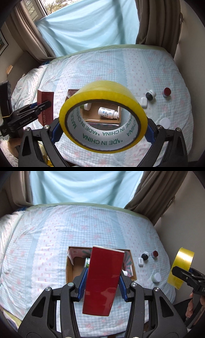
How far from the camera would you say the yellow tape roll near <102, 112> is in inches? Use a full sentence. The yellow tape roll near <102, 112> sits 15.7 in from the camera.
Could you check which is nearer to the camera, the surface at <51, 47> or the surface at <46, 103>? Use a full sentence. Measured from the camera, the closer of the surface at <51, 47> and the surface at <46, 103> is the surface at <46, 103>.
Say whether the surface at <65, 61> sits closer to the lens than the surface at <57, 115> does. nope
distance camera the surface at <149, 117>
Use inches. Use a full sentence. The range from the camera to the surface at <149, 117> is 14.3 in.
What's the length of the vector from the surface at <46, 103> to the yellow tape roll near <102, 112> in inches? Use a full sentence. The 3D distance between the surface at <46, 103> and the yellow tape roll near <102, 112> comes to 11.4 in.
